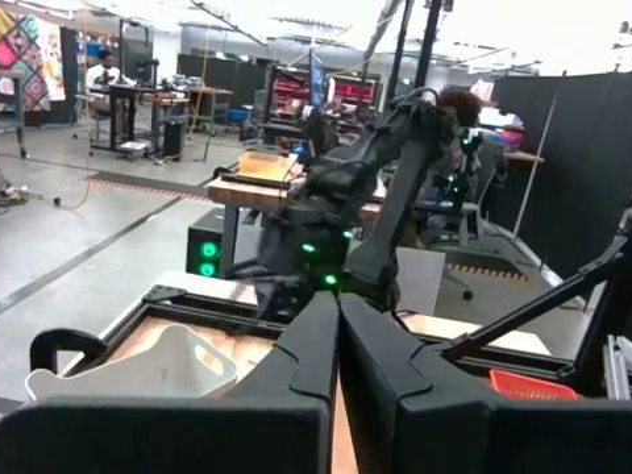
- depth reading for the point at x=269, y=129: 10.0 ft.
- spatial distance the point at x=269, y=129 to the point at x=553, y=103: 9.1 ft.
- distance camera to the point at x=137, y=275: 9.0 ft.
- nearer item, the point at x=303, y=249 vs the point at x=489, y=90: The point at x=303, y=249.
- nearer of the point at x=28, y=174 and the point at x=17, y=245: The point at x=17, y=245.
